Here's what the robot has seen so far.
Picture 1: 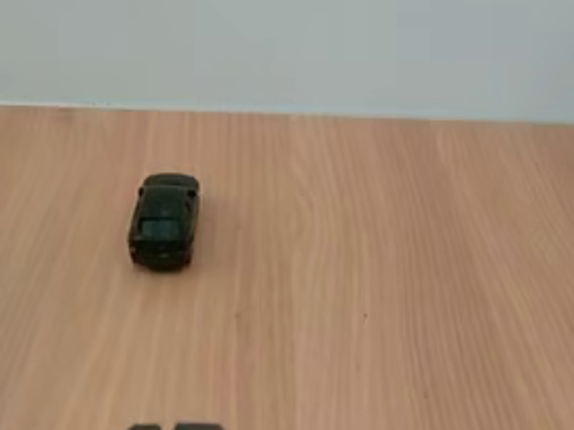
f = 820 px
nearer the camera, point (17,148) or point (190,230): Point (190,230)
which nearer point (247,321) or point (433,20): Point (247,321)
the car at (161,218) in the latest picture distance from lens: 0.358 m
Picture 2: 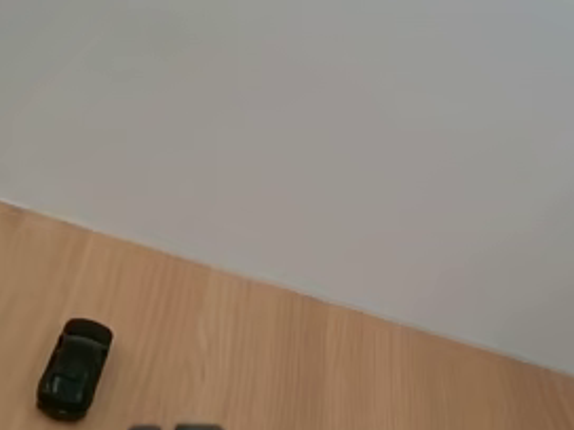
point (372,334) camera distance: 0.542 m
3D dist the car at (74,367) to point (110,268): 0.106 m
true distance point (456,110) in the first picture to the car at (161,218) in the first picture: 0.213 m
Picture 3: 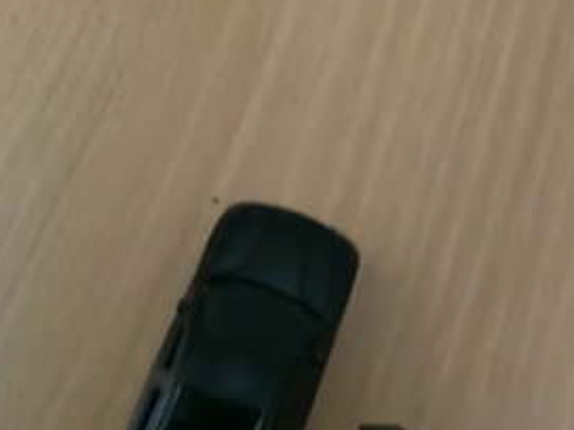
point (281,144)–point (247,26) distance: 0.028 m
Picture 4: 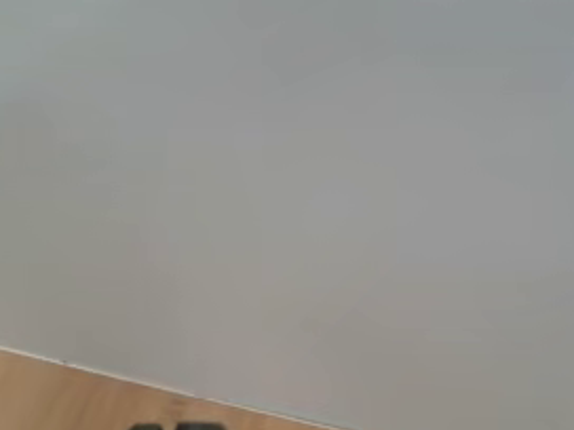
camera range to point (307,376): 0.401 m
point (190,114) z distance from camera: 0.307 m
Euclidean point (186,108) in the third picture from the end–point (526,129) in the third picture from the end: 0.197 m
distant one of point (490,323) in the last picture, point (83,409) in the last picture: Point (83,409) in the last picture
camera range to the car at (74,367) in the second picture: 0.412 m
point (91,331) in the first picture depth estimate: 0.322 m
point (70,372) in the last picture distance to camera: 0.458 m
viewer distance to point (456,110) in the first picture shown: 0.489 m
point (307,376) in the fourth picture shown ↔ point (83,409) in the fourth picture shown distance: 0.129 m
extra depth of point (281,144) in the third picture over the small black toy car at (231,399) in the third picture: 0.035 m
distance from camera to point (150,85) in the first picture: 0.477 m
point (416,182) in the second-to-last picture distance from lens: 0.165 m
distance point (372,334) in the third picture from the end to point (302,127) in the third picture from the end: 0.151 m
